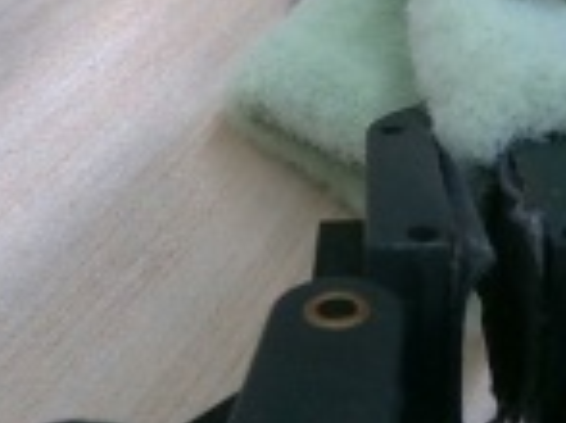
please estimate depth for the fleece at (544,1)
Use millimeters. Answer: Approx. 92 mm
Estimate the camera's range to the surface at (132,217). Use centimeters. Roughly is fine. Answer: Approx. 13 cm
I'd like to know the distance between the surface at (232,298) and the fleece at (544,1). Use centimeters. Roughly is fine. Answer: Approx. 6 cm
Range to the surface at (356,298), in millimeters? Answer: Approx. 68 mm
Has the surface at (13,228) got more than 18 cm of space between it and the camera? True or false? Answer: False
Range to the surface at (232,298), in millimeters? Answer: Approx. 126 mm
